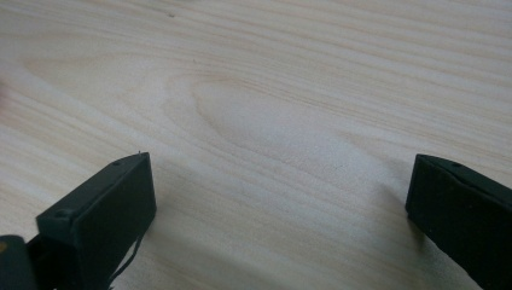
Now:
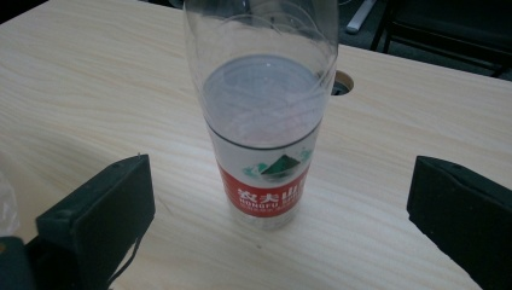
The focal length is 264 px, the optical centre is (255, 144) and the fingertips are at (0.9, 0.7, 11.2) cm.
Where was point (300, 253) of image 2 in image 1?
[229, 18]
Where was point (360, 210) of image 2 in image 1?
out of view
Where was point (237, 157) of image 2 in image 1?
out of view
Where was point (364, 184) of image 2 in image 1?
out of view
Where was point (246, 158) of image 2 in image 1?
out of view
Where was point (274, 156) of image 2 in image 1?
out of view
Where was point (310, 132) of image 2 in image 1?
out of view
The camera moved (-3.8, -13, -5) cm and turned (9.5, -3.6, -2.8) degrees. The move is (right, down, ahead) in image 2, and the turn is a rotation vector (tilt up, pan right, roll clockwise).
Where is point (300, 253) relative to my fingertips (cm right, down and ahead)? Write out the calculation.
In image 1: (229, 18)
Lens distortion: small
Without the rotation = (229, 18) rotated by (-9.5, 3.6, 2.8) degrees = (252, 68)
Shift in y = 68 - 253 = -185 px
Pixels from centre = 68 - 144 = -76 px
Depth = (focal length * move down - pixels from centre * move ahead) / shift = (264 * (-13) - (-76) * (-5)) / (-185) = (-3432 - 380) / (-185) = -3812 / (-185) = 20.6 cm
Right of the camera = (x - centre x) * depth / focal length = (300 - 255) * 20.6 / 264 = 3.5 cm
Down from the camera = (y - centre y) * depth / focal length = (253 - 144) * 20.6 / 264 = 8.5 cm
Offset = (right, down, depth) - fingertips = (3.5, 8.5, 20.6) - (0.9, 0.7, 11.2) = (2.6, 7.8, 9.4) cm
If I closed now, would that point be between the fingertips? no
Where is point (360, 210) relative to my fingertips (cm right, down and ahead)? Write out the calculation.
In image 1: out of view, so can't triangulate
Depth ~ 22.4 cm
Right of the camera = (x - centre x) * depth / focal length = (360 - 255) * 22.4 / 264 = 8.9 cm
Down from the camera = (y - centre y) * depth / focal length = (210 - 144) * 22.4 / 264 = 5.6 cm
Offset = (right, down, depth) - fingertips = (8.9, 5.6, 22.4) - (0.9, 0.7, 11.2) = (8.0, 4.9, 11.2) cm
If I closed now, would that point be between the fingertips? no
